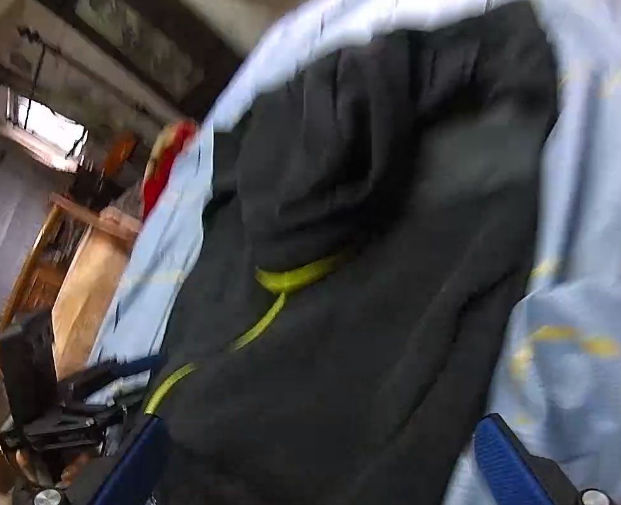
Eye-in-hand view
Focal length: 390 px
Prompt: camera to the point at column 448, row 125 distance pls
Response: 25.0 centimeters.

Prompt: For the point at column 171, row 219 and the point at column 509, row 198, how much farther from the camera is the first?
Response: 39.5 centimeters.

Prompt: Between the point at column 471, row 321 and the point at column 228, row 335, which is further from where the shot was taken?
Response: The point at column 228, row 335.

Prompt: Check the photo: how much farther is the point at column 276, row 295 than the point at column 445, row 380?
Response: 12.6 centimeters.

